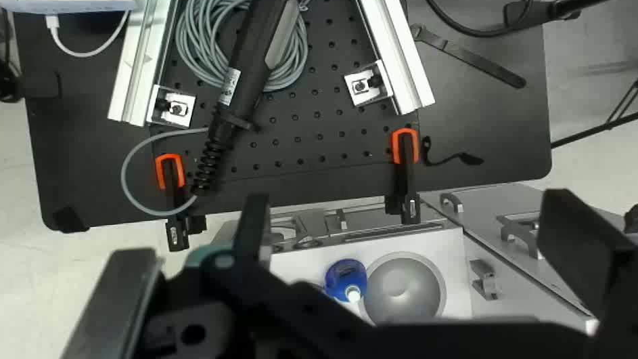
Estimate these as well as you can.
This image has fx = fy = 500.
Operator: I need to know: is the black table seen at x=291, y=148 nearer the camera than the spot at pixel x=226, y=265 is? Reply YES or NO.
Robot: NO
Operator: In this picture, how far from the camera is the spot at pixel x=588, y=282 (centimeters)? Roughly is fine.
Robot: About 14 centimeters.
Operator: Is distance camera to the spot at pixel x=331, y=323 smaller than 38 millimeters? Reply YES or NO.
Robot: NO
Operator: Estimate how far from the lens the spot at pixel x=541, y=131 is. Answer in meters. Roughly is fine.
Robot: 0.58 meters.
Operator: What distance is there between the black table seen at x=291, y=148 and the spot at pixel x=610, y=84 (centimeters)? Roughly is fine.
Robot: Somewhere around 114 centimeters.
